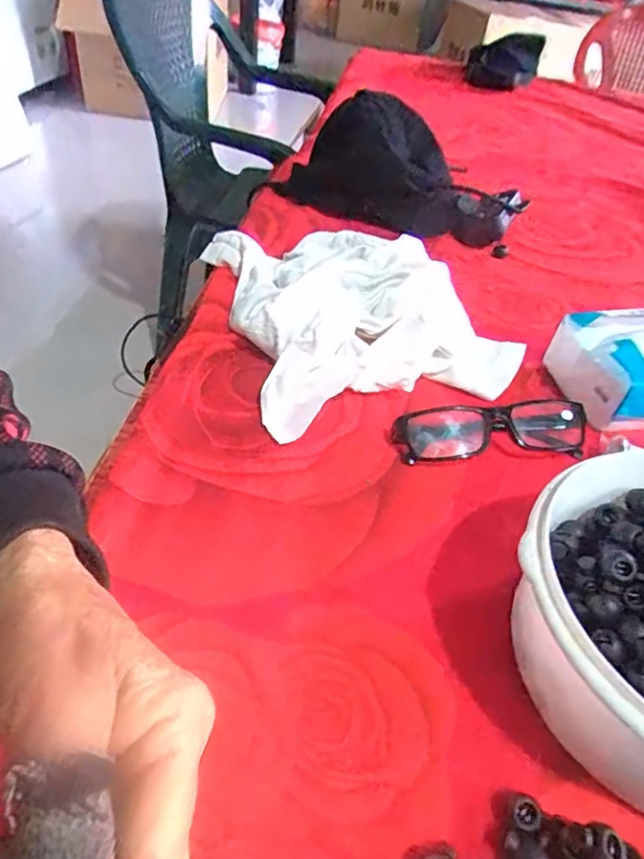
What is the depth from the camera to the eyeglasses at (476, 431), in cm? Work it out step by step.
Edge pixels: (390, 436), (586, 426)
Actual span parallel to the image plane ≈ 13.7 cm
Span in pixels = √((586 - 390)² + (436 - 426)²) = 196 px
Focal length ≈ 570 px
Depth = focal length · actual span / span in pixels = 570 · 13.7 / 196 = 39.8 cm
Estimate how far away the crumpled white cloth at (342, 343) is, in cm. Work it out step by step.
Edge pixels: (201, 257), (525, 350)
Actual span parallel to the image plane ≈ 28.8 cm
Span in pixels = √((525 - 201)² + (350 - 257)²) = 337 px
Depth = focal length · actual span / span in pixels = 570 · 28.8 / 337 = 48.7 cm
